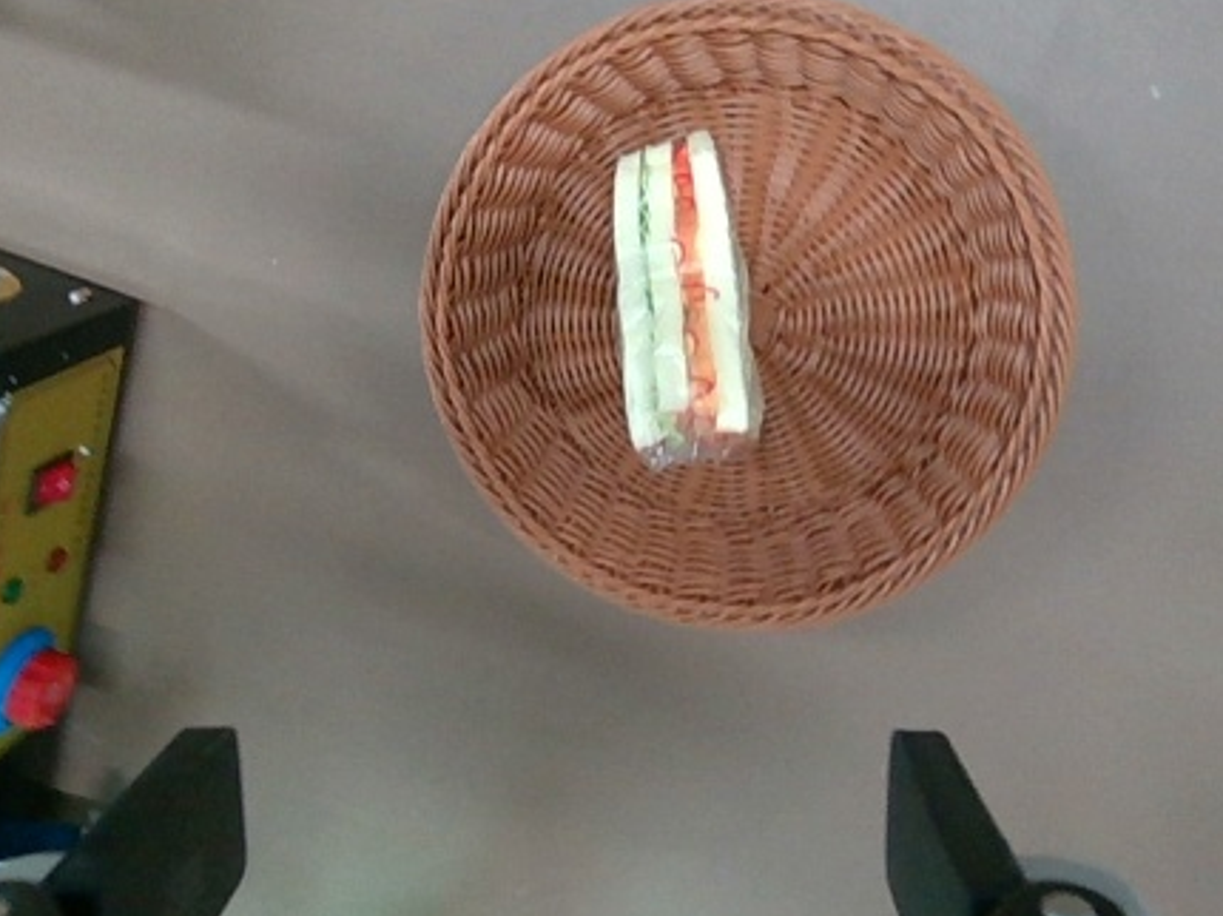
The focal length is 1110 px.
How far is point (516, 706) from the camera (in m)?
0.627
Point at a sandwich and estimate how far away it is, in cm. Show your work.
Pixel: (681, 294)
Endpoints: (618, 306), (745, 292)
Span in the image = √((745 − 618)² + (306 − 292)²) = 128 px
True span ≈ 5.3 cm
Depth = focal length × true span / span in the image = 1110 × 5.3 / 128 = 46.0 cm
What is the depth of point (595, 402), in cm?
55.5
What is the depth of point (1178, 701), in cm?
58.1
